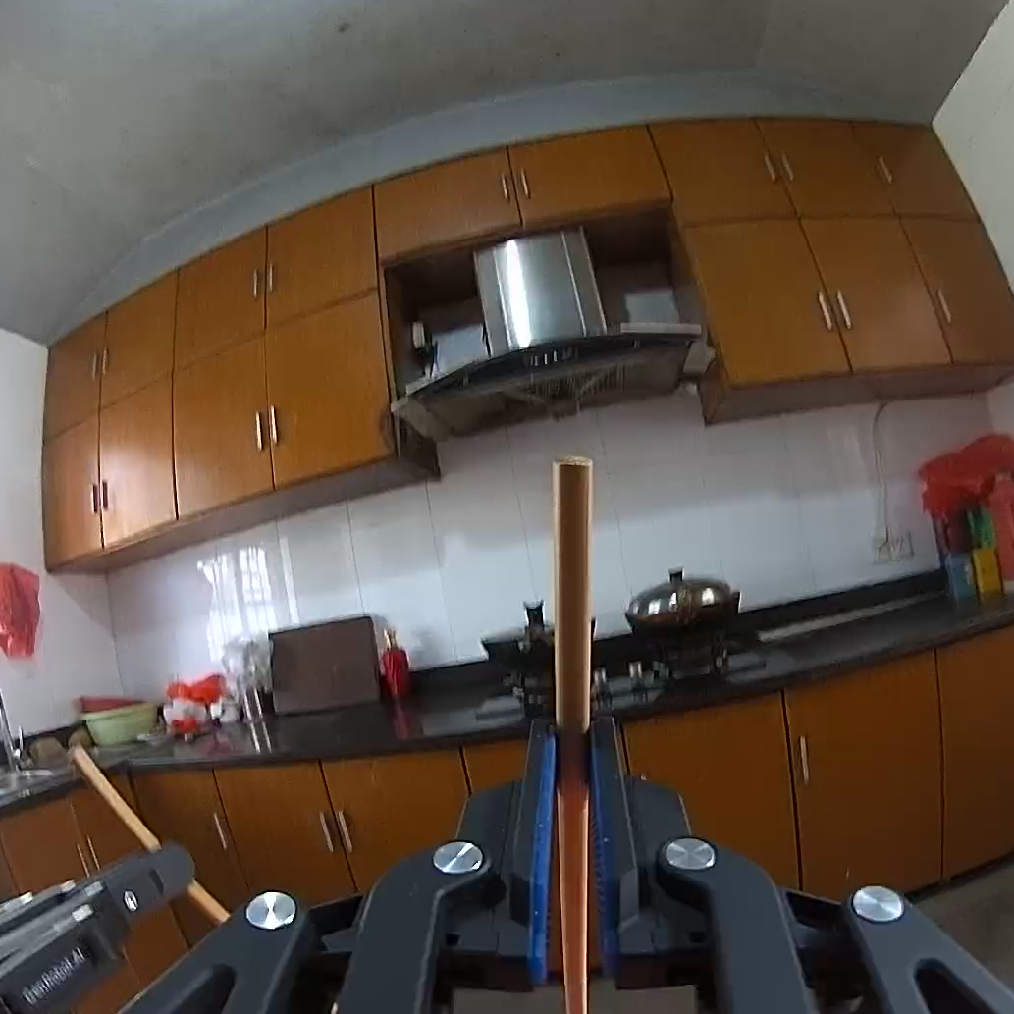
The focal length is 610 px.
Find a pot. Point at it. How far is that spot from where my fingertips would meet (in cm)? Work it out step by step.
Where the fingertips would meet: pixel (578, 753), depth ≈ 12.9 cm
Pot: pixel (685, 601), depth ≈ 147.1 cm
Forward = object depth - fingertip depth = 147.1 - 12.9 = 134.2 cm
Right of the fingertips ≈ 27.4 cm
Down from the fingertips ≈ -0.1 cm
Straight-line distance = √(forward² + right² + down²) = √(134.2² + 27.4² + (-0.1)²) = 137.0 cm
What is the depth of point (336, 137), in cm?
155.4
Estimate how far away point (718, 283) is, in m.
1.477
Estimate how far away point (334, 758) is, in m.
1.347
